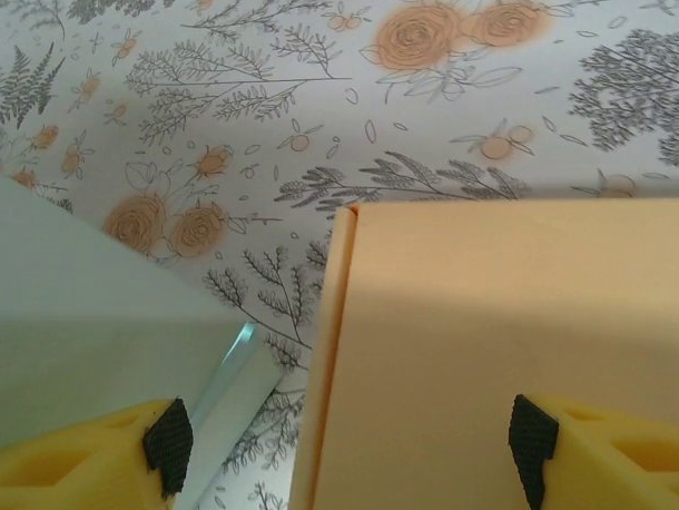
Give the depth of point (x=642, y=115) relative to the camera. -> Somewhere near 6.3 in.
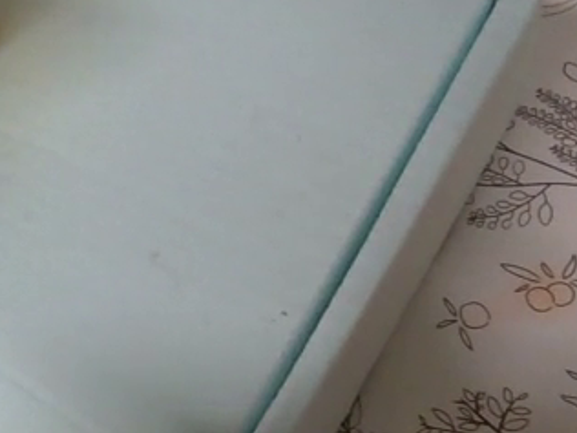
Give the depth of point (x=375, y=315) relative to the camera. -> Somewhere near 5.0 in.
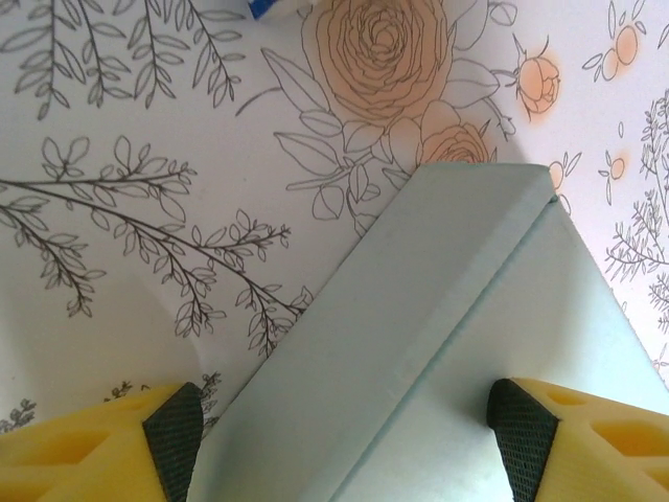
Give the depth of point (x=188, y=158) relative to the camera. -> Somewhere near 3.4 in.
